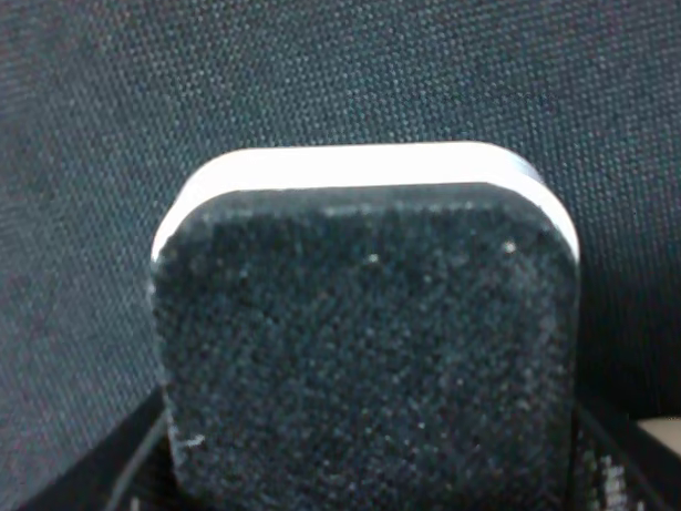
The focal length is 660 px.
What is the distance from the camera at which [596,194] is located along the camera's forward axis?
0.142m

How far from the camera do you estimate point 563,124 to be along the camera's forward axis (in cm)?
13.8

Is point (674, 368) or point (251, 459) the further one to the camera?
point (674, 368)

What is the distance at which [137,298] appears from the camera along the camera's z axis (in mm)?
150

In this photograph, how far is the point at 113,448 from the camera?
9.3 cm

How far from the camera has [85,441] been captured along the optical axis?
159 millimetres

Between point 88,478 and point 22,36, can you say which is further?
point 22,36

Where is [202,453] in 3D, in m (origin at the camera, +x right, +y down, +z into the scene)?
(-0.019, 0.027, 0.092)

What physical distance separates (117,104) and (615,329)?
4.65 inches

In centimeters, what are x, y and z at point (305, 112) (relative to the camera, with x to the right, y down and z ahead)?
(-0.7, -3.0, 13.8)

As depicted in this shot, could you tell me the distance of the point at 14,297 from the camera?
0.150 metres

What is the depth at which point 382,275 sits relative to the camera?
3.29 inches

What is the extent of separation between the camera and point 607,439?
9.4cm

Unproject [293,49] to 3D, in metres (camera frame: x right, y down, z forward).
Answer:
(-0.009, -0.041, 0.135)

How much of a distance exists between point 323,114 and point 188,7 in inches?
1.31

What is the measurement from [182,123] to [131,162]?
1.4 centimetres

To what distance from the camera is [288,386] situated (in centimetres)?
8.9

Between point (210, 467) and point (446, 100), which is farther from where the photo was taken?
point (446, 100)

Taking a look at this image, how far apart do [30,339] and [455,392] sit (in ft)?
0.350
